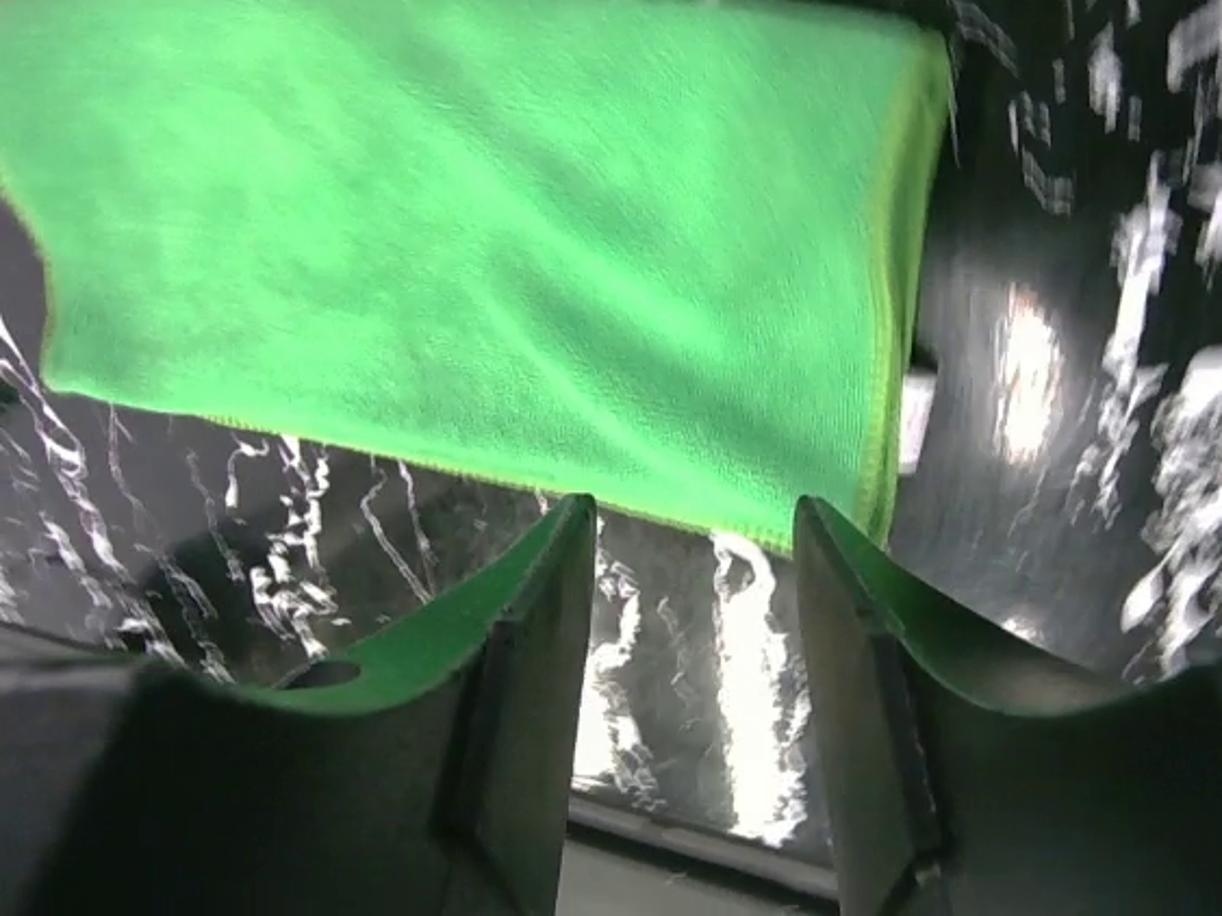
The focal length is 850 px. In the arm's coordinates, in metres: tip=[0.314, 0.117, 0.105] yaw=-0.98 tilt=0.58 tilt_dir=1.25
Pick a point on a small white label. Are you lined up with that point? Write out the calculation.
Small white label: pixel (919, 385)
Spot straight below the gripper: (804, 372)
Gap right in the image ≈ 0.026 m
Gap up in the image ≈ -0.006 m
Image right, in the arm's axes = (cos(yaw), sin(yaw)) = (cos(-0.98), sin(-0.98)) = (0.557, -0.830)
Image up, in the arm's axes = (-sin(yaw), cos(yaw)) = (0.830, 0.557)
Move = gap right · image right + gap up · image up = 0.026 · (0.557, -0.830) + (-0.006) · (0.830, 0.557) = (0.010, -0.025) m
New position = tip + move = (0.314, 0.117) + (0.010, -0.025) = (0.324, 0.092) m
Distance to move = √(0.010² + (-0.025)²) = 0.027 m
Lined up (within 0.02 m)? 0.027 ≥ 0.02, so no
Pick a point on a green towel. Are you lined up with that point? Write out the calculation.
Green towel: pixel (567, 237)
Spot straight below the gripper: (804, 372)
Gap right in the image ≈ -0.065 m
Gap up in the image ≈ 0.028 m
Image right, in the arm's axes = (cos(yaw), sin(yaw)) = (cos(-0.98), sin(-0.98)) = (0.557, -0.830)
Image up, in the arm's axes = (-sin(yaw), cos(yaw)) = (0.830, 0.557)
Move = gap right · image right + gap up · image up = -0.065 · (0.557, -0.830) + 0.028 · (0.830, 0.557) = (-0.013, 0.070) m
New position = tip + move = (0.314, 0.117) + (-0.013, 0.070) = (0.301, 0.187) m
Distance to move = √((-0.013)² + 0.070²) = 0.071 m
Lined up (within 0.02 m)? 0.071 ≥ 0.02, so no
